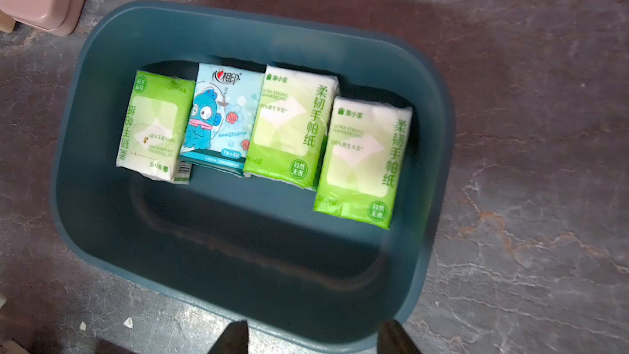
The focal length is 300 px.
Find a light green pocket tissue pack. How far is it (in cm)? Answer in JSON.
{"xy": [368, 130], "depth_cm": 19.3}
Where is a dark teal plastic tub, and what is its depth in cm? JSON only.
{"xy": [228, 243], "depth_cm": 23.7}
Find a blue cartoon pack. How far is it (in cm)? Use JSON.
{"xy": [228, 90], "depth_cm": 21.5}
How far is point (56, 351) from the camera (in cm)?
27.0
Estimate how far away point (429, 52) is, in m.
0.22
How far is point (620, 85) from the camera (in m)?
0.19
